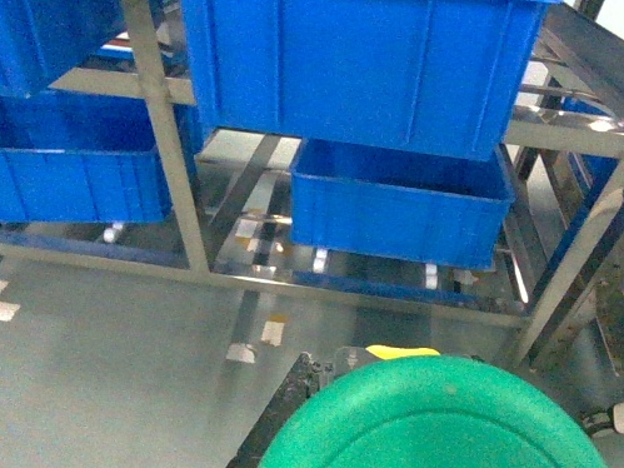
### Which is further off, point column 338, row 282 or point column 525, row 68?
point column 338, row 282

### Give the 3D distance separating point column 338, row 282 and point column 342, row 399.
roughly 36.0 inches

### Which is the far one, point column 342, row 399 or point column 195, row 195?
point column 195, row 195

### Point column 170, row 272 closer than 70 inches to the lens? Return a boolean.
true

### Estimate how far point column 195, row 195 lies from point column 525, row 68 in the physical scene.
roughly 22.2 inches

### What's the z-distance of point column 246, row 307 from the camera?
roughly 49.5 inches

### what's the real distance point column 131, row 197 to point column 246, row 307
roughly 15.4 inches

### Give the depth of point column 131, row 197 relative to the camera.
roughly 40.9 inches

